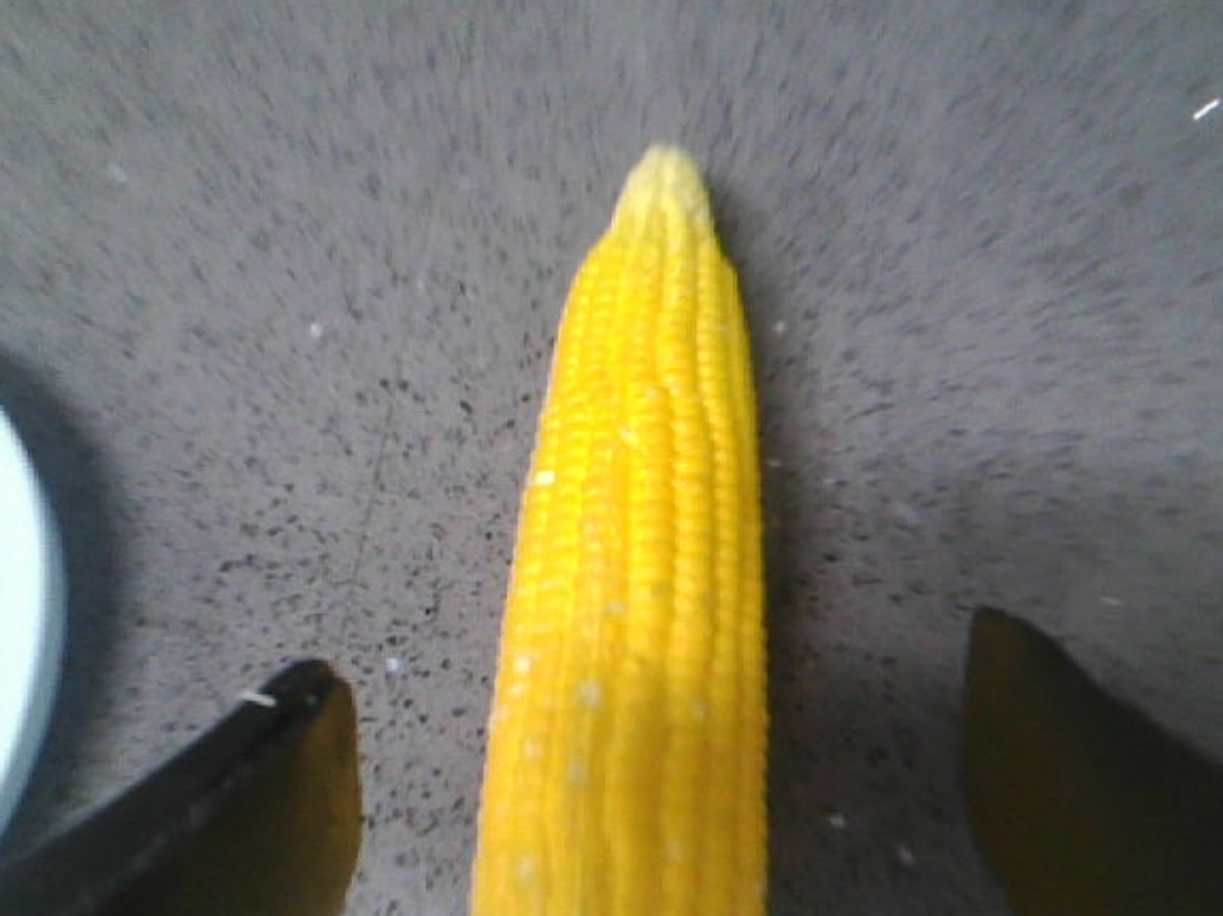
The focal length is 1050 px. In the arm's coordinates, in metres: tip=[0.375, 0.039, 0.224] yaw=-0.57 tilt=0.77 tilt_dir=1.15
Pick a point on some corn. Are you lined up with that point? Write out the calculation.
Corn: at (621, 827)
Going straight down, the gripper lands at: (729, 783)
Gap right in the image ≈ -0.018 m
Gap up in the image ≈ -0.007 m
Image right, in the arm's axes = (cos(yaw), sin(yaw)) = (cos(-0.57), sin(-0.57)) = (0.842, -0.540)
Image up, in the arm's axes = (-sin(yaw), cos(yaw)) = (0.540, 0.842)
Move = gap right × image right + gap up × image up = -0.018 × (0.842, -0.540) + (-0.007) × (0.540, 0.842) = (-0.019, 0.004) m
Goal = tip + move = (0.375, 0.039) + (-0.019, 0.004) = (0.356, 0.043) m
Distance to move = √((-0.019)² + 0.004²) = 0.019 m
Lined up (within 0.02 m)? 0.019 < 0.02, so yes
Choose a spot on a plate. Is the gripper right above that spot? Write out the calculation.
Plate: at (15, 550)
Going straight down, the gripper lands at: (729, 783)
Gap right in the image ≈ -0.161 m
Gap up in the image ≈ 0.056 m
Image right, in the arm's axes = (cos(yaw), sin(yaw)) = (cos(-0.57), sin(-0.57)) = (0.842, -0.540)
Image up, in the arm's axes = (-sin(yaw), cos(yaw)) = (0.540, 0.842)
Move = gap right × image right + gap up × image up = -0.161 × (0.842, -0.540) + 0.056 × (0.540, 0.842) = (-0.105, 0.134) m
Goal = tip + move = (0.375, 0.039) + (-0.105, 0.134) = (0.270, 0.173) m
Distance to move = √((-0.105)² + 0.134²) = 0.170 m
Lined up (within 0.02 m)? 0.170 ≥ 0.02, so no
